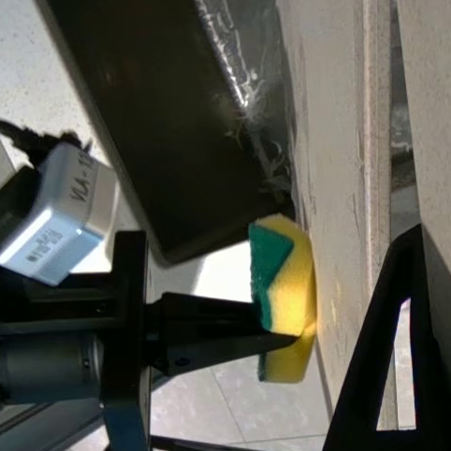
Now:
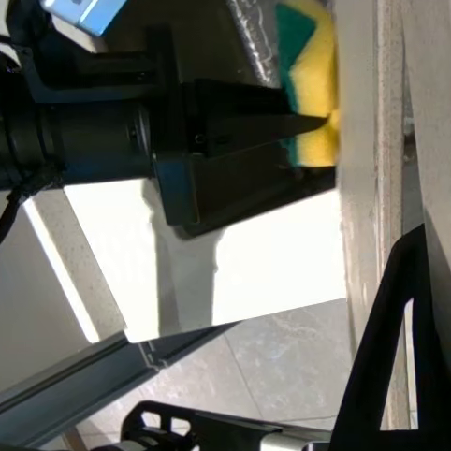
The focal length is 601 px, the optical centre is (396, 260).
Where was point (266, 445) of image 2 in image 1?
out of view
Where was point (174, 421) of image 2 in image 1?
out of view
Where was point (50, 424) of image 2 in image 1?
out of view
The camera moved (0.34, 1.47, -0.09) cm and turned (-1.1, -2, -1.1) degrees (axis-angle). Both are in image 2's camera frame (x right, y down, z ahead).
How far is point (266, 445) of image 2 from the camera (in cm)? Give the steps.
Same point in image 1: out of view, so can't triangulate
Estimated depth ≈ 64.6 cm
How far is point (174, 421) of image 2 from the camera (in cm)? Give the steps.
Same point in image 1: out of view, so can't triangulate
Estimated depth ≈ 73.2 cm
